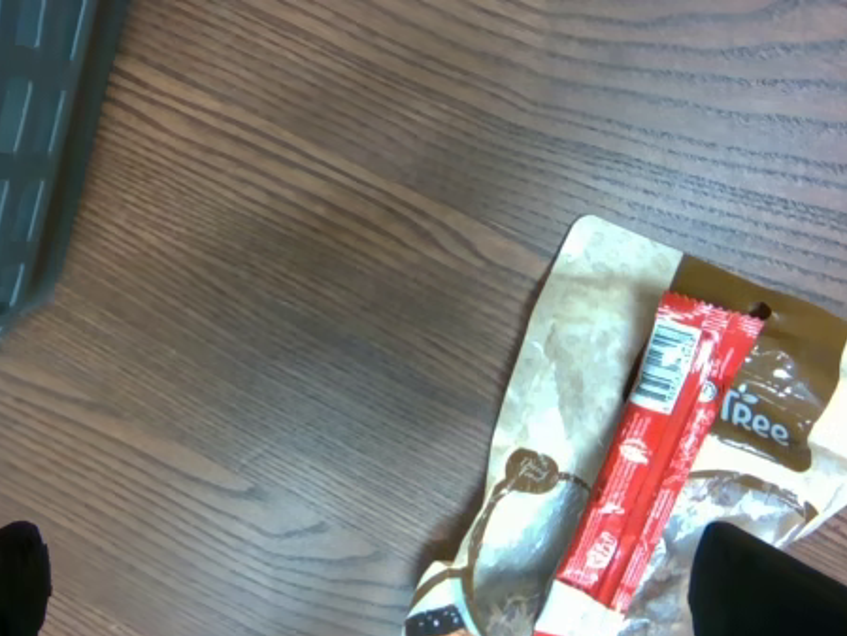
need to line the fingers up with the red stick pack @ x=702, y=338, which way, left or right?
Right.
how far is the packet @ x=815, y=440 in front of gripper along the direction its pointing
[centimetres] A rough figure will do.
12 cm.
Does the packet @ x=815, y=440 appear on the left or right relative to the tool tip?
Right.
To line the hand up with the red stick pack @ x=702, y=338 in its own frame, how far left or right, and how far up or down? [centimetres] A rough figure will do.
12 cm right, 2 cm down.
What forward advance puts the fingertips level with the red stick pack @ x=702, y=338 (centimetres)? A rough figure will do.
13 cm.
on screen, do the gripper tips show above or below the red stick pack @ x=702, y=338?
Below.
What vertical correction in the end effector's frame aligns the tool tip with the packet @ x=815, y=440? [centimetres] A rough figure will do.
6 cm down.
